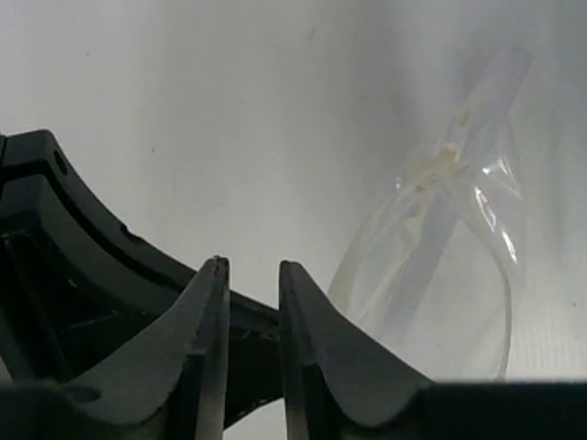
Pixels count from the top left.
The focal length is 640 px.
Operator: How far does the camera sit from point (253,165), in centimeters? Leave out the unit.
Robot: 40.8
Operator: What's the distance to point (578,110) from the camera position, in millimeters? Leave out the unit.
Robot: 286
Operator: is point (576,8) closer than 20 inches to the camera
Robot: Yes.
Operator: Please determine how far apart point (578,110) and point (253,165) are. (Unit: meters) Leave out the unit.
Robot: 0.195
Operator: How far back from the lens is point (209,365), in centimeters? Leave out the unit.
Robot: 9.1
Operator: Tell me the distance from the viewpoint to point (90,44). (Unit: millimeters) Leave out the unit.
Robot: 494
